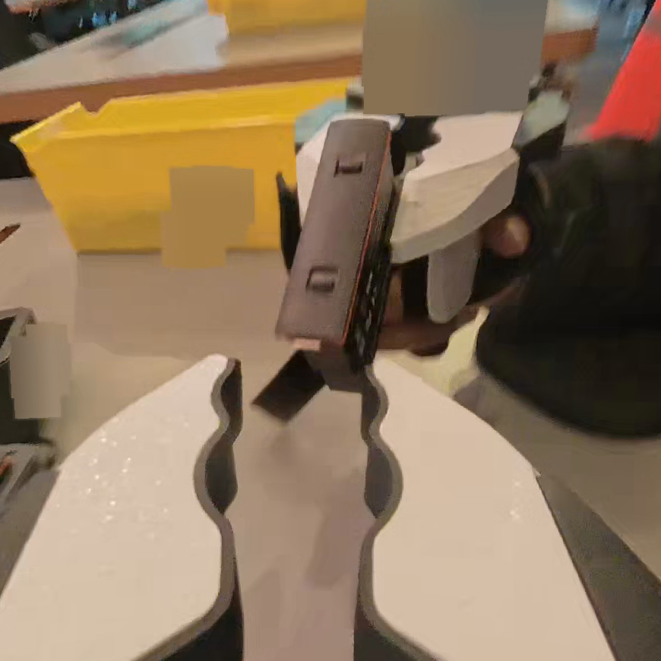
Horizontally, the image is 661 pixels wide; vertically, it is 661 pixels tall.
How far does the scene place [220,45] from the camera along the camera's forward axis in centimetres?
84.4

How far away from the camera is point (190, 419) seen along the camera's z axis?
10.3 cm

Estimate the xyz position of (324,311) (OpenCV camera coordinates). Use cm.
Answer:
(-0.2, -0.2, 12.6)

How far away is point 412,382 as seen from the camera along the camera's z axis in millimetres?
117

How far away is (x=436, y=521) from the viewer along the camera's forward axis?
0.272 ft

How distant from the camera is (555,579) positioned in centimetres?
7.4

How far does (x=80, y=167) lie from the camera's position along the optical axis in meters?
0.504

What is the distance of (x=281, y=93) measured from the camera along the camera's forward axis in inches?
21.73

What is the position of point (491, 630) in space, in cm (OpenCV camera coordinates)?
(1.8, 3.5, 6.7)

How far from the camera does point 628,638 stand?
0.219 feet

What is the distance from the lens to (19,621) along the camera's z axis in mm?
64
